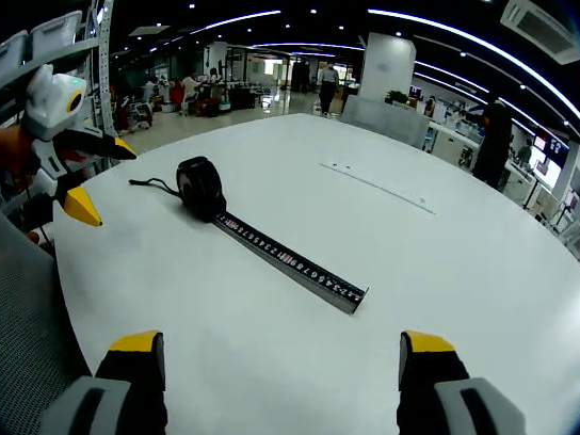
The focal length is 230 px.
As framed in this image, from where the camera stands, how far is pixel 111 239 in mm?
271

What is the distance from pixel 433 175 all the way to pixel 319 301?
638 mm

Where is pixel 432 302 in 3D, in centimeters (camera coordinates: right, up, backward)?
(18.8, -10.8, -23.7)

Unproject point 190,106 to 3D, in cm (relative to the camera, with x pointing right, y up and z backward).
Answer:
(-224.9, 258.7, -435.0)

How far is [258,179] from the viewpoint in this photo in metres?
0.448

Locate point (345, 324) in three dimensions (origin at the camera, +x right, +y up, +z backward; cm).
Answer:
(5.9, -11.1, -21.2)

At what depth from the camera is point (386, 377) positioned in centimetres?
16.1

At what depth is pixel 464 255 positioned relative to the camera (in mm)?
319

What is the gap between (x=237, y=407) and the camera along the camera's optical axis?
0.133 m

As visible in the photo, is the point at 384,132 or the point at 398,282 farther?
the point at 384,132

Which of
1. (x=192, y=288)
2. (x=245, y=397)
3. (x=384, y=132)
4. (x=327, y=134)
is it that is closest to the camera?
(x=245, y=397)

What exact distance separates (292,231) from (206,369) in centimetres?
21.8

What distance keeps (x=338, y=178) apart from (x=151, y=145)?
3244 mm

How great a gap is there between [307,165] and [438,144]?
3.056 m

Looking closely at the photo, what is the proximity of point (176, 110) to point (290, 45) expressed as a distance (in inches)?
137.85

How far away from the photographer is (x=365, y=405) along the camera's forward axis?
0.139 m

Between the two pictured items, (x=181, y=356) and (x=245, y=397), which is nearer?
(x=245, y=397)

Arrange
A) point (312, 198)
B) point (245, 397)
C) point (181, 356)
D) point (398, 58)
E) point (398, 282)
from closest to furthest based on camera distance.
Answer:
point (245, 397) < point (181, 356) < point (398, 282) < point (312, 198) < point (398, 58)

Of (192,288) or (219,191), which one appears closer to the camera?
(192,288)

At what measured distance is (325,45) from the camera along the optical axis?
461.1 centimetres

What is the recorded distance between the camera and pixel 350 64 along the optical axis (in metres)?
4.793

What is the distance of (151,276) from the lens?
23.2 centimetres

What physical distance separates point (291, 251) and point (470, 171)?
3.395m
